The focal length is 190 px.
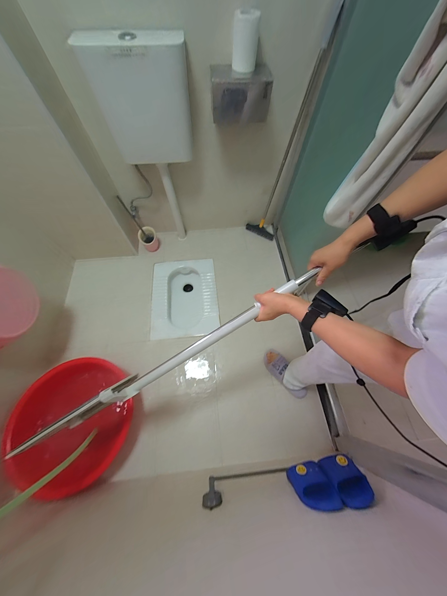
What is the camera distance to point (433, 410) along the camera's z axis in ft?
0.669

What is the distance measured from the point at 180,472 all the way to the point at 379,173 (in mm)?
1314

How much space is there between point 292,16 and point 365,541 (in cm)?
146.3

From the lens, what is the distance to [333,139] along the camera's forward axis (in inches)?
41.64

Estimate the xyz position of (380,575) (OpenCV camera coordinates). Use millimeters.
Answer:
(264, 467, 322)

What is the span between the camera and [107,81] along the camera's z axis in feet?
2.362

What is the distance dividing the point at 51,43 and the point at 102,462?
1.485 meters

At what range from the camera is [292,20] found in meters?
0.648

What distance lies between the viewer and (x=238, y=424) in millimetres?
941

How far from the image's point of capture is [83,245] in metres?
1.258

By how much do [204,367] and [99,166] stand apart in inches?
47.09

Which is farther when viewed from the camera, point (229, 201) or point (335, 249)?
point (229, 201)

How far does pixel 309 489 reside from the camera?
53.3 cm

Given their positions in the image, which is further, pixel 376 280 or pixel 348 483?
pixel 376 280

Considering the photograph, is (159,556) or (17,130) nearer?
(159,556)

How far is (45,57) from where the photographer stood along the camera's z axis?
0.657 meters

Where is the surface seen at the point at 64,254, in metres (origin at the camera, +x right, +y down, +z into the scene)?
(-1.026, -0.282, 1.235)

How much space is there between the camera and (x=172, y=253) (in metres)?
1.409

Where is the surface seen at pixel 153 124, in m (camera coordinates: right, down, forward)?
(-0.306, -0.753, 0.832)

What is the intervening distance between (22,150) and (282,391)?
1.584 m

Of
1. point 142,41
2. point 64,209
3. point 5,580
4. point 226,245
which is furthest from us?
point 226,245

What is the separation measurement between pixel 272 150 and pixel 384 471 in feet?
4.835

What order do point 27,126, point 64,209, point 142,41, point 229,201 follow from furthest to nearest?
point 229,201 > point 64,209 > point 27,126 > point 142,41
